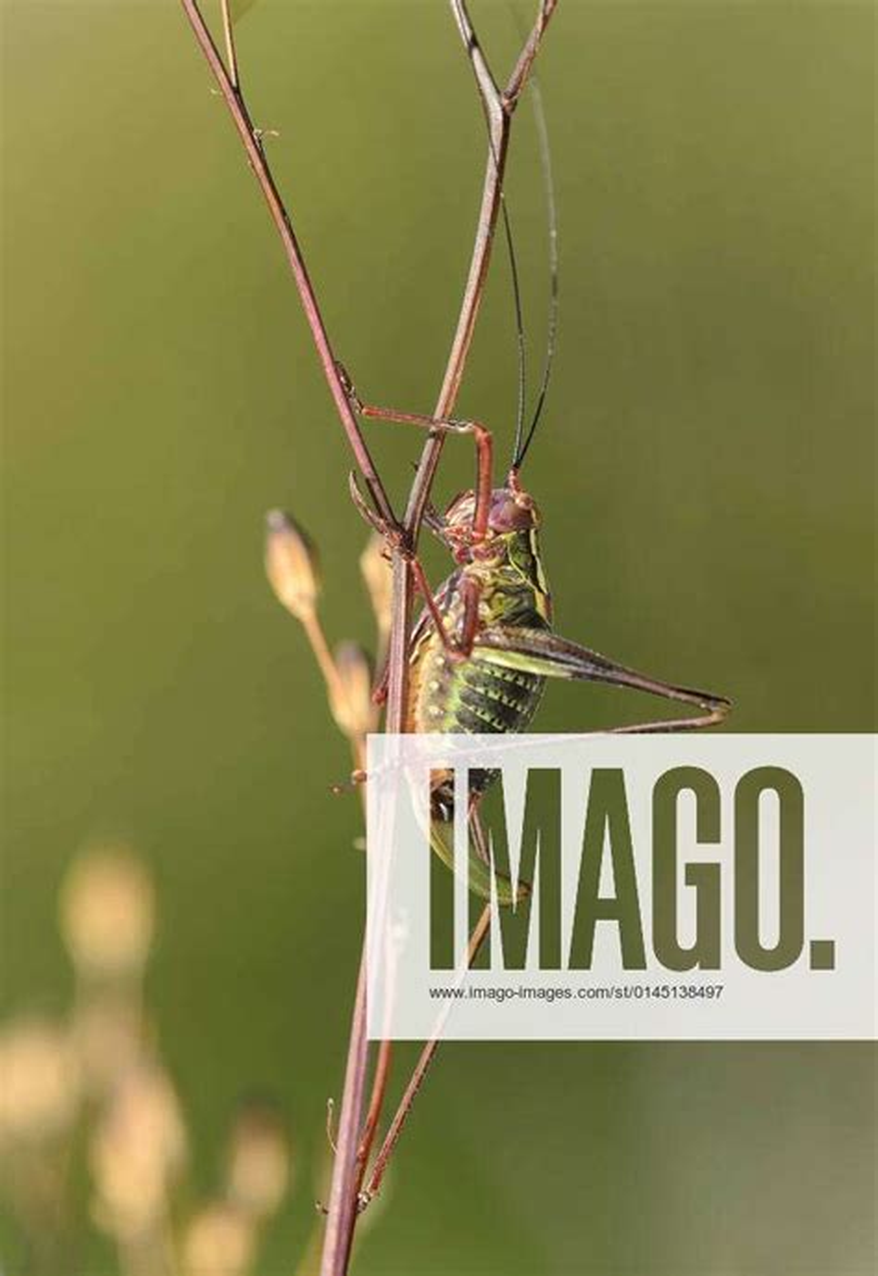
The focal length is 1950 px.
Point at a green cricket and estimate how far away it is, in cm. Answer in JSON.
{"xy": [499, 636], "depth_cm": 13.0}
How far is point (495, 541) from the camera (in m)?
0.136
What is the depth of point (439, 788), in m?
0.126
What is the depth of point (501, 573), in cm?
13.5
